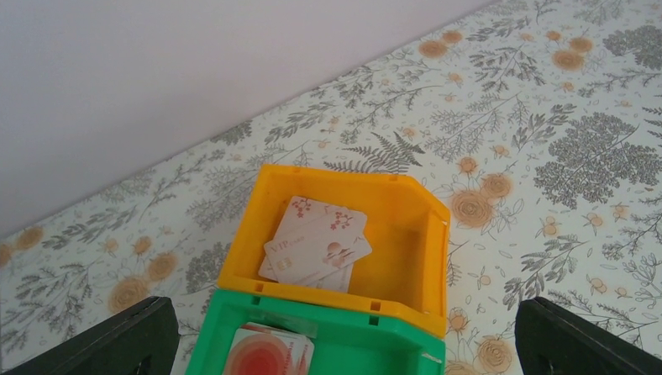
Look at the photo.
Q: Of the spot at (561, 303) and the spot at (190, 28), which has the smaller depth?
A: spot at (561, 303)
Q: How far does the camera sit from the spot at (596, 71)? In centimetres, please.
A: 46.3
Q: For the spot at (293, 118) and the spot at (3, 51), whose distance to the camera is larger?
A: spot at (293, 118)
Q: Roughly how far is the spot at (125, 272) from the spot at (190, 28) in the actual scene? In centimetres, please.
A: 26.2
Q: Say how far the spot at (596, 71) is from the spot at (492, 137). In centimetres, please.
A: 18.5
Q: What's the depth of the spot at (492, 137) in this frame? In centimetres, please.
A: 42.6
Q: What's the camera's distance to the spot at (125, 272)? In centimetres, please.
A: 38.6
